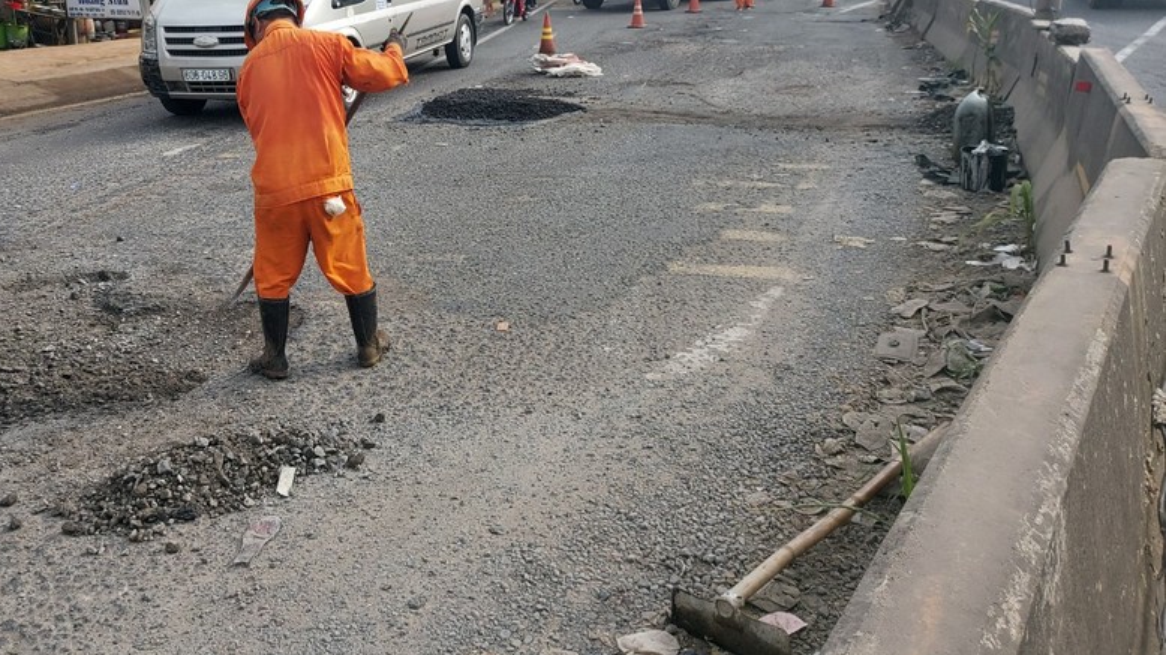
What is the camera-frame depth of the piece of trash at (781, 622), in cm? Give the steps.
Opposite edges: (759, 618), (807, 625)
Actual size across the line of sight ≈ 13.0 cm
Size in the image = √((807 − 759)² + (625 − 618)²) = 49 px
Focal length ≈ 1040 px
Depth = focal length × actual size ÷ size in the image = 1040 × 13.0 ÷ 49 = 275.9 cm
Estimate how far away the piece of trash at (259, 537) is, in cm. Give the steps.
Opposite edges: (278, 516), (233, 564)
Actual size across the line of sight ≈ 21.1 cm
Size in the image = √((278 − 233)² + (564 − 516)²) = 66 px
Depth = focal length × actual size ÷ size in the image = 1040 × 21.1 ÷ 66 = 332.5 cm
